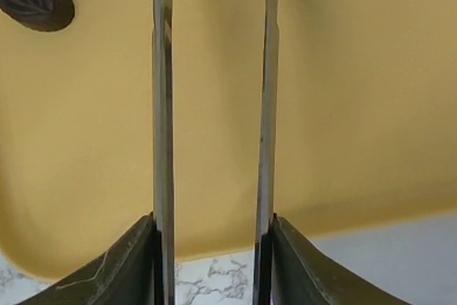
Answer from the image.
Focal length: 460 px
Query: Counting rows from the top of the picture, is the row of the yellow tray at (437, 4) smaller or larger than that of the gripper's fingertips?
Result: smaller
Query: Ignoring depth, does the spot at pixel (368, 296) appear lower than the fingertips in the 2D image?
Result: yes
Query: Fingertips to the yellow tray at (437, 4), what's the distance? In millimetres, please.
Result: 134
